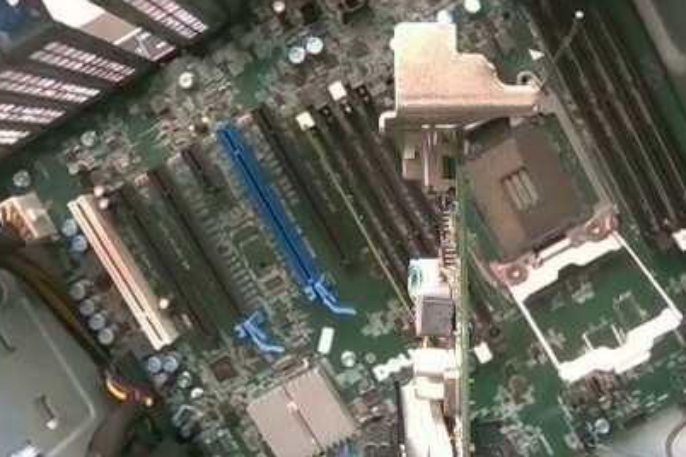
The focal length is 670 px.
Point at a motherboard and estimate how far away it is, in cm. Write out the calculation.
Location: (244, 227)
Opposite edges: (155, 385), (657, 65)
Span in the image = √((657 − 155)² + (385 − 65)²) = 595 px
Physical span ≈ 30.4 cm
Distance from the camera = focal length × physical span / span in the image = 670 × 30.4 / 595 = 34.2 cm
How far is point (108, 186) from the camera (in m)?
0.342
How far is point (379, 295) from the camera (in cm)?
35.1
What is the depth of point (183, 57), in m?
0.335
